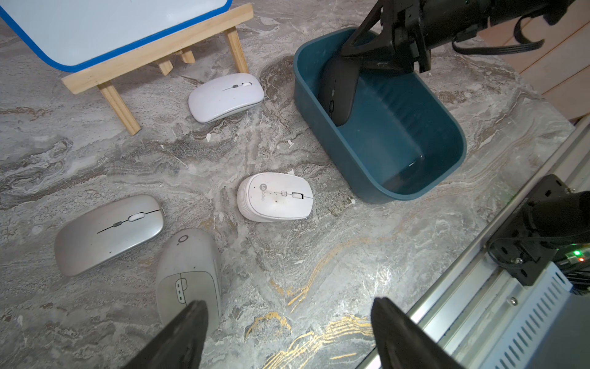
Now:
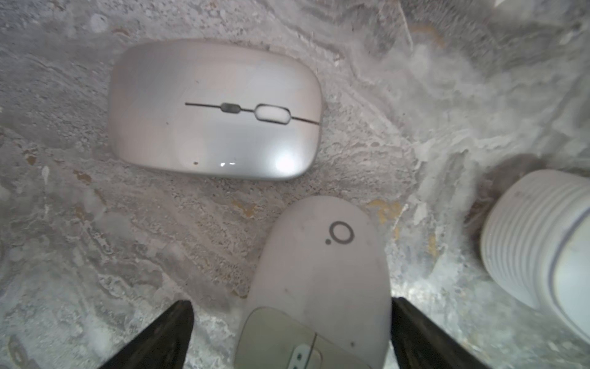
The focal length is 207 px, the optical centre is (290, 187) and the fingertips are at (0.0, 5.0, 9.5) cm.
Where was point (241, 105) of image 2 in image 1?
[121, 220]
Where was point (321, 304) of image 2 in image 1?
[176, 262]
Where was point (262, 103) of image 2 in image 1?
[130, 215]
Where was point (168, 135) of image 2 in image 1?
[93, 249]
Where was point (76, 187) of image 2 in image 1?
[44, 313]
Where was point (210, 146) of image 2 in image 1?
[115, 242]
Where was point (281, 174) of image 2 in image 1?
[153, 235]
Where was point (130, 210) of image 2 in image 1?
[82, 303]
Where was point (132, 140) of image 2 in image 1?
[76, 262]
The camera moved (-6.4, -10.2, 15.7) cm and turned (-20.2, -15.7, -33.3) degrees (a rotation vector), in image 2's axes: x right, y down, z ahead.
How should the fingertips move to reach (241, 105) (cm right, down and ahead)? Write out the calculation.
In image 1: (121, 220)
Lens distortion: small, but non-square pixels can throw off triangulation
Estimated depth: about 9.3 cm
Right of the camera: about -2.2 cm
Down from the camera: about -3.5 cm
From the fingertips = (right, down, depth) - fingertips = (-2.2, -3.5, 9.3) - (0.0, 5.0, 9.5) = (-2.2, -8.5, -0.2) cm
Between the fingers? no
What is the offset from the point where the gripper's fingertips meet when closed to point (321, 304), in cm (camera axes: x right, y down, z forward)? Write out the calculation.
In image 1: (176, 262)
Lens distortion: small
Without the rotation = (176, 262) rotated by (20.2, 15.7, 33.3) degrees = (241, 136)
Disparity in y = 136 - 304 = -168 px
Pixels from centre = 136 - 187 = -51 px
Depth = (focal length * move down - pixels from centre * move ahead) / disparity = (207 * (-10.2) - (-51) * 15.7) / (-168) = (-2111.4 - (-800.7)) / (-168) = -1310.7 / (-168) = 7.8 cm
Right of the camera: about 1.2 cm
Down from the camera: about 4.1 cm
From the fingertips = (right, down, depth) - fingertips = (1.2, 4.1, 7.8) - (0.0, 5.0, 9.5) = (1.2, -0.9, -1.7) cm
Between the fingers? maybe
